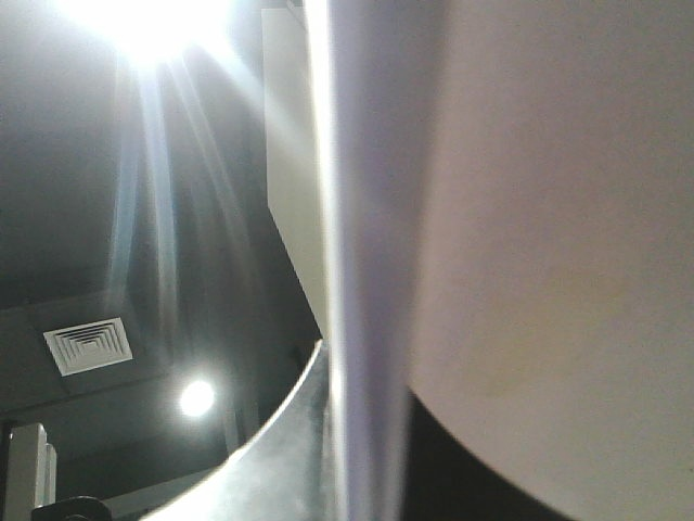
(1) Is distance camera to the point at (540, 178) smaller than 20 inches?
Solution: yes
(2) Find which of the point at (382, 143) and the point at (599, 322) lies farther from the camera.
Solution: the point at (599, 322)
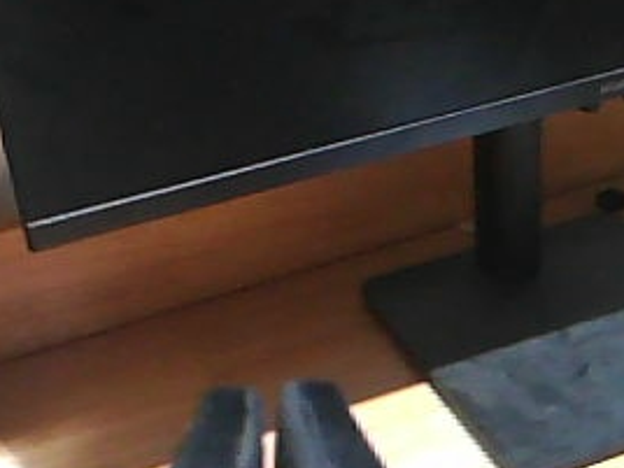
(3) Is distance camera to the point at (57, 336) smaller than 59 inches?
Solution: yes
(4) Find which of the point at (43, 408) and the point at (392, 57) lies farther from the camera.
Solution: the point at (43, 408)
